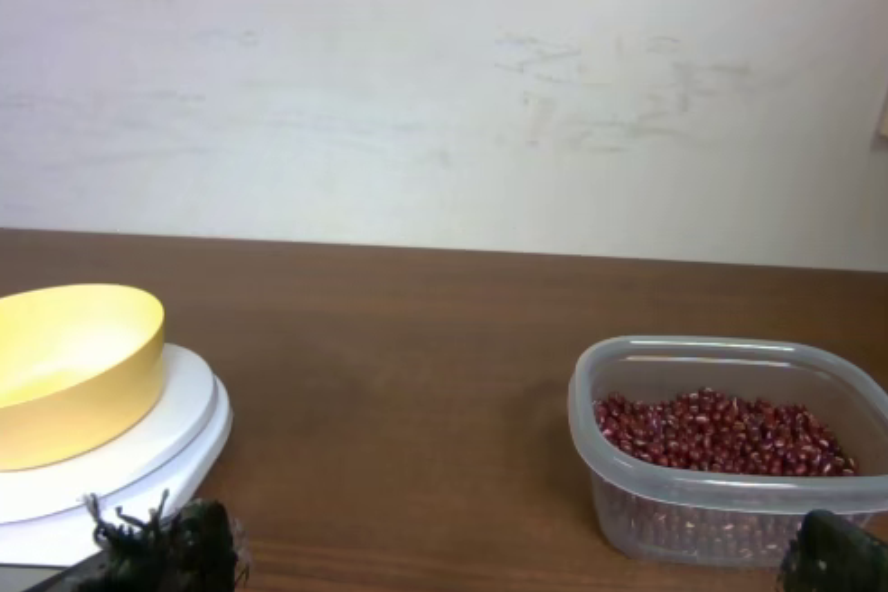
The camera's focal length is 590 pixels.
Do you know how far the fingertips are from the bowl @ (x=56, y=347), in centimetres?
~36.6cm
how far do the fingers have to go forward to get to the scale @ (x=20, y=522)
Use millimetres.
~131mm
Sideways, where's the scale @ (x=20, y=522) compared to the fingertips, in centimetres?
23.0cm to the left
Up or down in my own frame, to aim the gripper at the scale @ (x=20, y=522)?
down
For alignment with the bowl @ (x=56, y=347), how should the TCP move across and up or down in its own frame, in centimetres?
27.2cm to the left, 8.5cm down
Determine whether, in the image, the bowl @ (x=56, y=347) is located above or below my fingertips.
above
